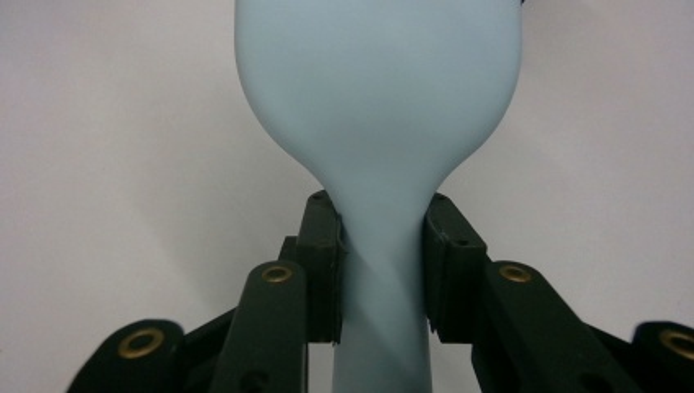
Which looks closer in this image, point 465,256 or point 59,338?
point 465,256

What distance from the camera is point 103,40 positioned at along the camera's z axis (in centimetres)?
21.0

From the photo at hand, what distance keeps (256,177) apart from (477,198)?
0.401ft

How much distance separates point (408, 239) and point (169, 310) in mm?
131

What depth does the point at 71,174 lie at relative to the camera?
17.9 centimetres

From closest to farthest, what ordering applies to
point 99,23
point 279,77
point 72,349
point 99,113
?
point 279,77 < point 72,349 < point 99,113 < point 99,23

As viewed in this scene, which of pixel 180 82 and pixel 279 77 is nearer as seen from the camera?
pixel 279 77

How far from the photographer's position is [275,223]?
0.182 metres

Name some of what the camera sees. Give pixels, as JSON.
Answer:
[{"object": "hairbrush", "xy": [380, 123]}]

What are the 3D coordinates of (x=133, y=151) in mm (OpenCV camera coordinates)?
(-113, -23, 187)

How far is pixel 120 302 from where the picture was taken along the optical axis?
0.161m

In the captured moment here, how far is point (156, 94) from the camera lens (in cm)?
20.1

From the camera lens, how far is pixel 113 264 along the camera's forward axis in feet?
0.546

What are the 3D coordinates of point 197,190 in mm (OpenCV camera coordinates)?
(-77, -2, 183)

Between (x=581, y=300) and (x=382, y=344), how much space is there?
15.6 centimetres

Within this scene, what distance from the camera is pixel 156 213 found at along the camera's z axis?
17.7 centimetres

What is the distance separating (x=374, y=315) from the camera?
83 millimetres

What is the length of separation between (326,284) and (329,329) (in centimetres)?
1.0
